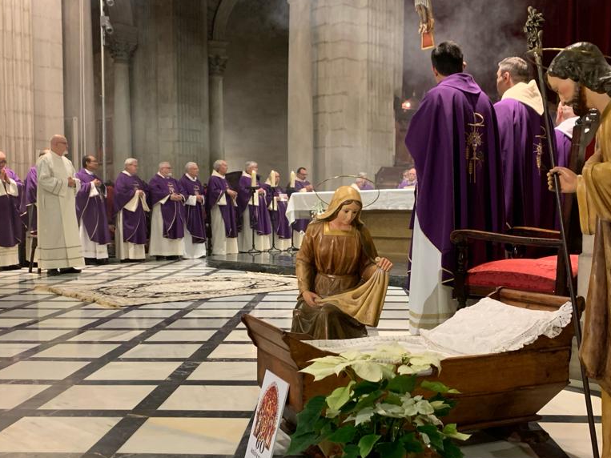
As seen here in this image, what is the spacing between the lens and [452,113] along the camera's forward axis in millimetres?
4543

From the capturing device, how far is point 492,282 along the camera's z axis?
3997 millimetres

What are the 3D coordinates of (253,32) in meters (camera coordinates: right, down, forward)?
(-1.79, -6.78, 23.66)

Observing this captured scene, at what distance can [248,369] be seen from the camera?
4.23 metres

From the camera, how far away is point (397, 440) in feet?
5.60

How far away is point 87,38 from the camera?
1437cm

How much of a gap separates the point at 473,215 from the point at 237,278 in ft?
18.4

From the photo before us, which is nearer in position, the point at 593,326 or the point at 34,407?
the point at 593,326

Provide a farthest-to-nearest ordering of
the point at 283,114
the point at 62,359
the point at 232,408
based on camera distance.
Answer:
the point at 283,114
the point at 62,359
the point at 232,408

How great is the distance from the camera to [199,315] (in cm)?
645

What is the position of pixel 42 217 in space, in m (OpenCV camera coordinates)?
(-3.99, -0.17, 10.42)

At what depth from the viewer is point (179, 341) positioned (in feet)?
17.0

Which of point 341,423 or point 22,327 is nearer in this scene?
point 341,423

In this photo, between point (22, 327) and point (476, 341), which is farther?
point (22, 327)

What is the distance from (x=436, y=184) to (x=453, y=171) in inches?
5.8

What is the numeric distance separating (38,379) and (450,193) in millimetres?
2844

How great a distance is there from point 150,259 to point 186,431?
11.5 meters

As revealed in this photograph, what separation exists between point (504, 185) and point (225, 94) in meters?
19.6

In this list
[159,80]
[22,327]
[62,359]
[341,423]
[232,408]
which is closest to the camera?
[341,423]

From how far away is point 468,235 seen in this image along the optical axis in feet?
13.5

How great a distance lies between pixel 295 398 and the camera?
246 centimetres

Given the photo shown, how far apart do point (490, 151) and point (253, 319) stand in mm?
2631

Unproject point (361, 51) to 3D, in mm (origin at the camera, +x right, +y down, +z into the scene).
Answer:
(1194, -3762, 14489)
